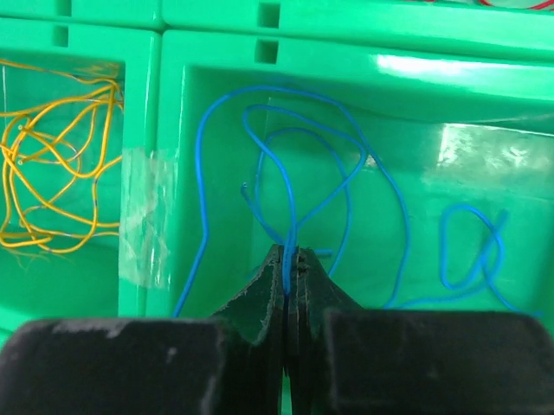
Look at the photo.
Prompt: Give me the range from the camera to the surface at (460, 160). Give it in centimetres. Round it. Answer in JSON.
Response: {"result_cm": 17}

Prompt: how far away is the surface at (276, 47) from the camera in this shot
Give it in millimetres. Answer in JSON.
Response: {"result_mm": 109}

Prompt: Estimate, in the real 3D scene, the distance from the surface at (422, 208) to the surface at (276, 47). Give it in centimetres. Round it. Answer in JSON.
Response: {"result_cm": 11}

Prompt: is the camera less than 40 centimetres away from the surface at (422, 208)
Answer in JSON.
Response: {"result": true}

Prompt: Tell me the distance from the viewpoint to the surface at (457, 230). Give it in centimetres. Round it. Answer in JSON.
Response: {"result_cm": 17}

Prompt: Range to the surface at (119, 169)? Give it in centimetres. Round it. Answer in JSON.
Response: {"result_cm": 22}

